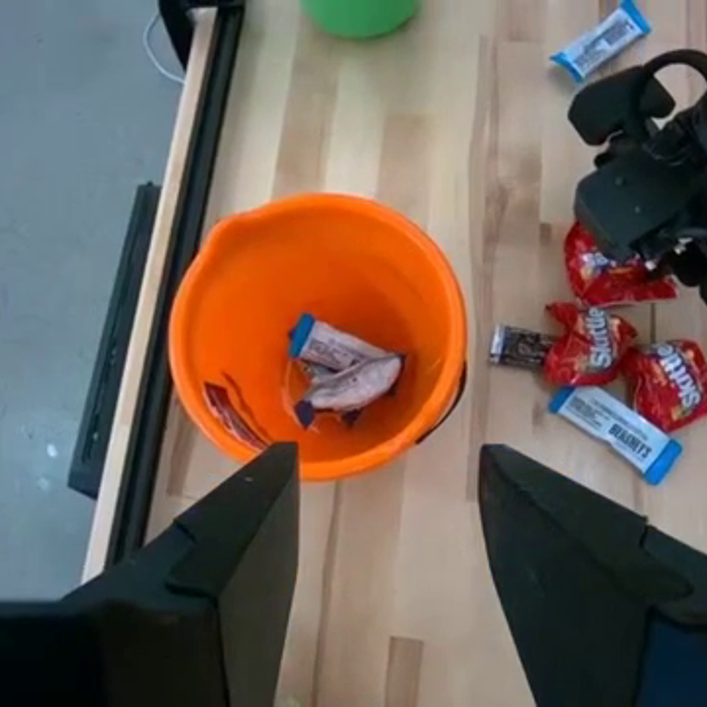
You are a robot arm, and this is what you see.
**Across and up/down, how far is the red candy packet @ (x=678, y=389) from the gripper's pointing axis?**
0.228 m to the right; 0.114 m down

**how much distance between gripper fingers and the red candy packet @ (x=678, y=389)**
roughly 0.401 m

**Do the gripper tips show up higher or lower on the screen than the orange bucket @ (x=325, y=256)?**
lower

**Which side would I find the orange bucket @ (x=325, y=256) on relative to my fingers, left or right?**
left

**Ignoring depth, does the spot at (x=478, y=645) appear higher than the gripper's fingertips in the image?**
no

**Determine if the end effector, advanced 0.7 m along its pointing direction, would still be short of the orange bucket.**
no

